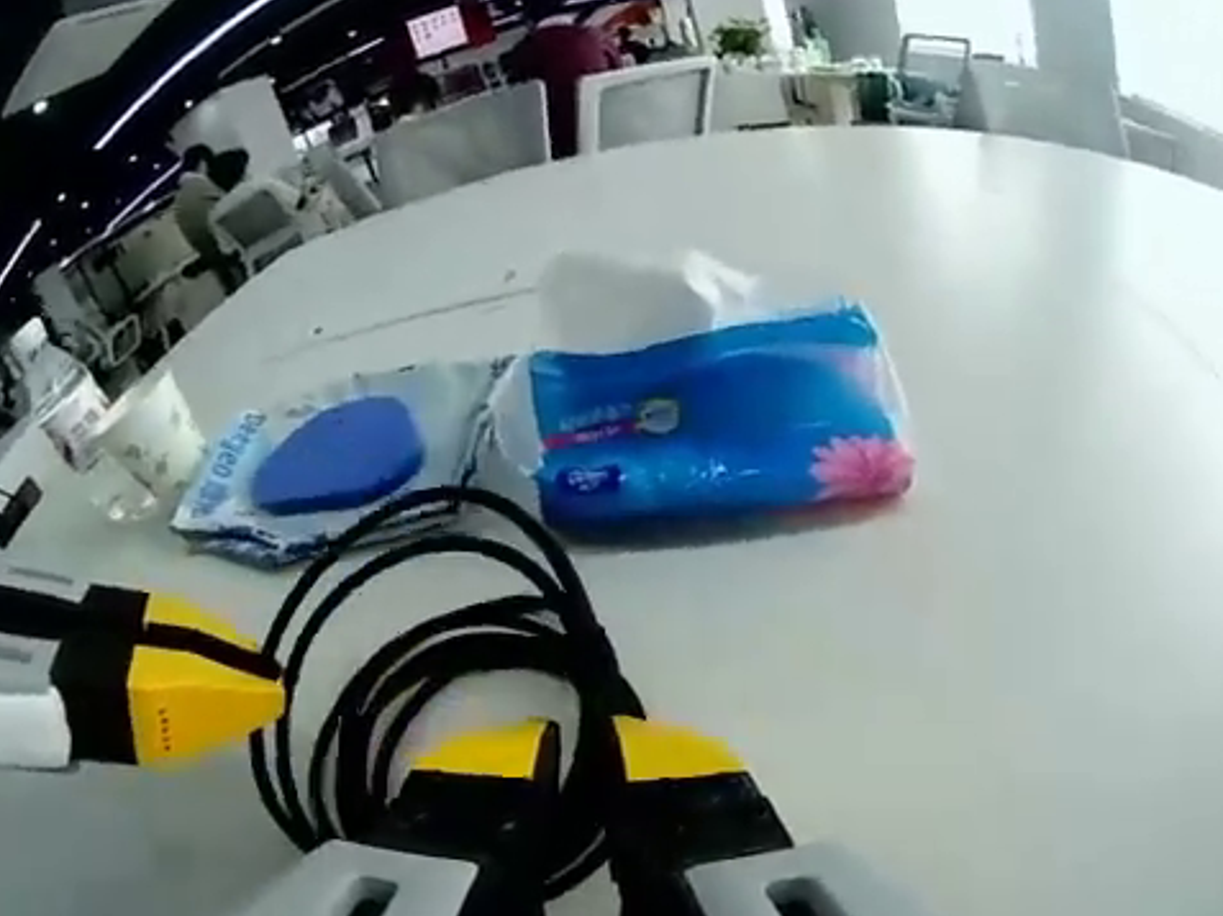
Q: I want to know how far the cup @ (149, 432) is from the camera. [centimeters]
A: The camera sees the cup @ (149, 432) at a depth of 26.6 centimeters.
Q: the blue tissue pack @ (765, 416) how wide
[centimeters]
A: Measured across, the blue tissue pack @ (765, 416) comes to 6.4 centimeters.
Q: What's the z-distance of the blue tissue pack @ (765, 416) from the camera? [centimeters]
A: Relative to the camera, the blue tissue pack @ (765, 416) sits at a depth of 18.8 centimeters.
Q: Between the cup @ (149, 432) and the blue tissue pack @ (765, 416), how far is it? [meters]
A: The segment joining the blue tissue pack @ (765, 416) and the cup @ (149, 432) has a length of 0.345 meters.
